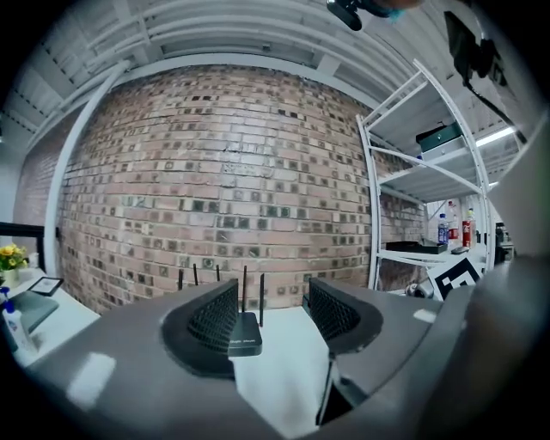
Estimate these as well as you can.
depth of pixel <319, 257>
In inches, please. Roughly 23.5 in
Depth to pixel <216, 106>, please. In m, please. Roughly 0.565 m
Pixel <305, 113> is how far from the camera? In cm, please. Roughly 68.0 cm
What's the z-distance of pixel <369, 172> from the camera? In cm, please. Roughly 67.7 cm
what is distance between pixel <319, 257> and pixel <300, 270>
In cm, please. Roughly 11.3 cm
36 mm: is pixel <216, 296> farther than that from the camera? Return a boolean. True
